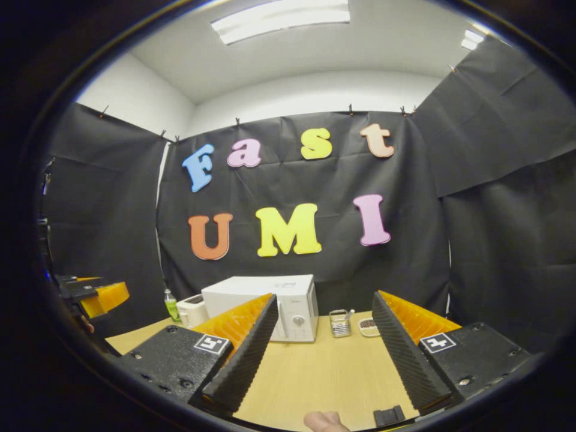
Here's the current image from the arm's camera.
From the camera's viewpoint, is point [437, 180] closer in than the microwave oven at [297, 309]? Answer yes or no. No.
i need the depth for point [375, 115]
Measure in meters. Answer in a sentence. It's about 0.907 metres away.
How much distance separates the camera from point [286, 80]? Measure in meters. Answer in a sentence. I'd say 1.240 metres.
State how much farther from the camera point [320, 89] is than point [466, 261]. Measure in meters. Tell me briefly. Approximately 0.591 metres.
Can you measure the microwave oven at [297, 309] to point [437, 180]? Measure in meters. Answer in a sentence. I'd say 0.957 metres.
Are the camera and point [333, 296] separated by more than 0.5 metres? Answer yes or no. Yes.
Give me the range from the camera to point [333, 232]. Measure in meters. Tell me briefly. 0.872 metres from the camera.
